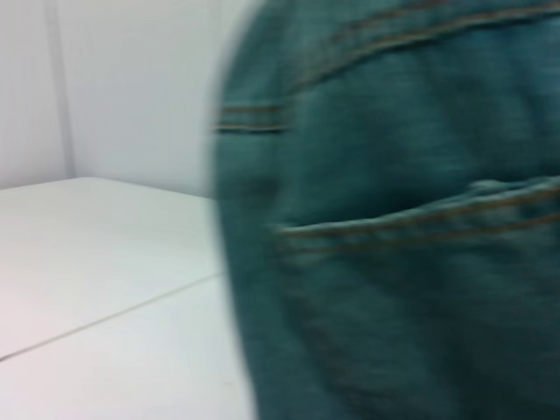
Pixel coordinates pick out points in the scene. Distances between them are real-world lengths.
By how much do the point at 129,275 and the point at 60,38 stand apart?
2.170ft

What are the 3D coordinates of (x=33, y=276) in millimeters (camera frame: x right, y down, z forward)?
(-245, 65, 548)

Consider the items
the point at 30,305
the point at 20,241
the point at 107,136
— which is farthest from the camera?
the point at 107,136

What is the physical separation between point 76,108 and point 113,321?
0.707 meters

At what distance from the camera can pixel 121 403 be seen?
1.094ft

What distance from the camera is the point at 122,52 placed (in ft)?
3.109

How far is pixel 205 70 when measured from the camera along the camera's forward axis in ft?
2.814

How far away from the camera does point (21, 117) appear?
98.7 cm

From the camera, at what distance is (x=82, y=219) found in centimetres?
77.0

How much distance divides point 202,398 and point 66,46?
0.871m

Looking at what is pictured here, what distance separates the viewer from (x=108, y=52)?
964 mm

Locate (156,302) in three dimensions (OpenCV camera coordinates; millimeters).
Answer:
(-106, 81, 483)

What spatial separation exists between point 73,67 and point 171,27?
253mm

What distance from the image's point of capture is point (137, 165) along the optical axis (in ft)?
3.264

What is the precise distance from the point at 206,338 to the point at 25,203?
0.590 meters

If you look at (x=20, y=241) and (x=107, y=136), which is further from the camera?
(x=107, y=136)

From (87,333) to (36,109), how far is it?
71.8 cm

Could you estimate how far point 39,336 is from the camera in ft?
1.377

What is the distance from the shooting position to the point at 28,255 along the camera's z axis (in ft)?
2.019

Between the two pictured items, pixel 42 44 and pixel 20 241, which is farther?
pixel 42 44

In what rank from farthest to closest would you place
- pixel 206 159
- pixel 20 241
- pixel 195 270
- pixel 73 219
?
pixel 206 159 > pixel 73 219 > pixel 20 241 > pixel 195 270

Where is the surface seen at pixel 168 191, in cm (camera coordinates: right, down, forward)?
(-18.9, -3.9, 95.8)

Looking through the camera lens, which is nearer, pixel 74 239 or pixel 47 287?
pixel 47 287
